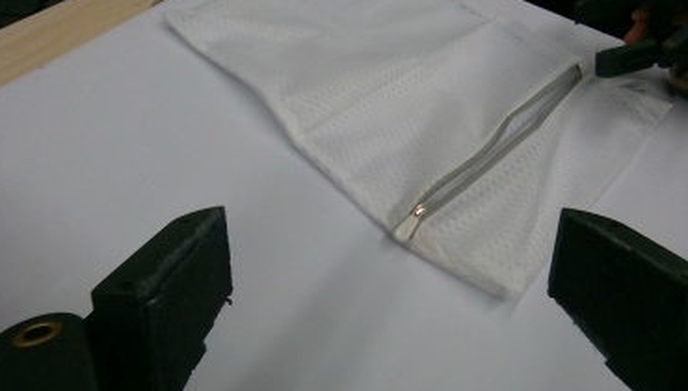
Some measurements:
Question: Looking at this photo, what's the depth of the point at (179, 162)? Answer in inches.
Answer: The depth is 12in.

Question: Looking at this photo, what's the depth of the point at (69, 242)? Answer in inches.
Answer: The depth is 10in.

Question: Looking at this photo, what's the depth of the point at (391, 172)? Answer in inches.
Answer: The depth is 12in.

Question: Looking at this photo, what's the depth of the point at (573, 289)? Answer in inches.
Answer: The depth is 3in.

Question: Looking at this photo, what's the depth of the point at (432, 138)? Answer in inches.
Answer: The depth is 13in.

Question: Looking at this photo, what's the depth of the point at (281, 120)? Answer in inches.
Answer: The depth is 12in.

